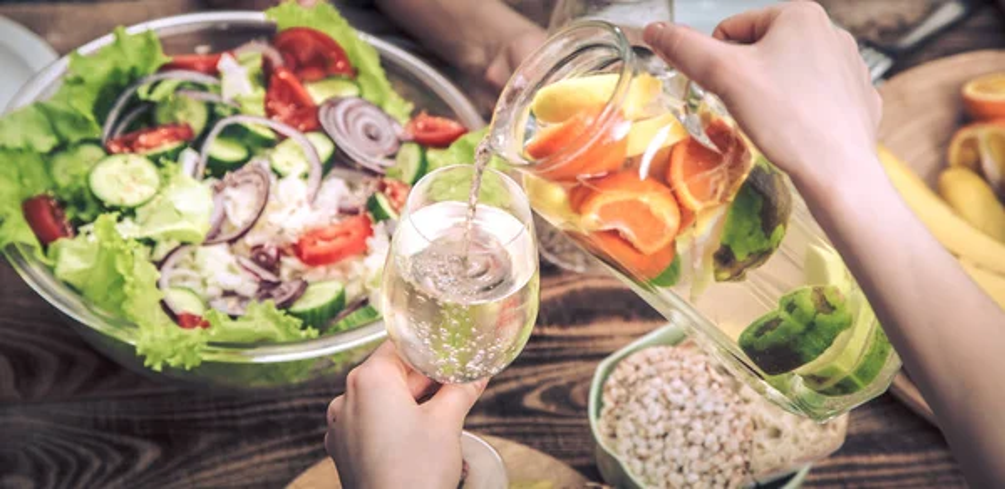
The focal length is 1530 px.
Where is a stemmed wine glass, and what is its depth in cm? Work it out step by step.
Position in the image: (461, 277)
Edges: (451, 382), (473, 166)
Apparent size = √((473 − 451)² + (382 − 166)²) = 217 px
True size ≈ 10.5 cm
Depth = focal length × true size / apparent size = 1530 × 10.5 / 217 = 74.0 cm
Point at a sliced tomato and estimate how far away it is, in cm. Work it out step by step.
Position in the image: (151, 138)
Edges: (106, 146), (191, 131)
Apparent size = √((191 − 106)² + (146 − 131)²) = 86 px
True size ≈ 5.4 cm
Depth = focal length × true size / apparent size = 1530 × 5.4 / 86 = 96.1 cm
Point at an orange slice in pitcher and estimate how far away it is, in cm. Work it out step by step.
Position in the image: (632, 210)
Edges: (577, 196), (679, 226)
Apparent size = √((679 − 577)² + (226 − 196)²) = 106 px
True size ≈ 5.3 cm
Depth = focal length × true size / apparent size = 1530 × 5.3 / 106 = 76.5 cm
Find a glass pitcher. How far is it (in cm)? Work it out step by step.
Position in the image: (690, 218)
Edges: (530, 57), (875, 396)
Apparent size = √((875 − 530)² + (396 − 57)²) = 484 px
True size ≈ 24.6 cm
Depth = focal length × true size / apparent size = 1530 × 24.6 / 484 = 77.8 cm
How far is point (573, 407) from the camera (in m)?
0.94
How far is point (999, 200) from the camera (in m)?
1.04
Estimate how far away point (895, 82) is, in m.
1.11
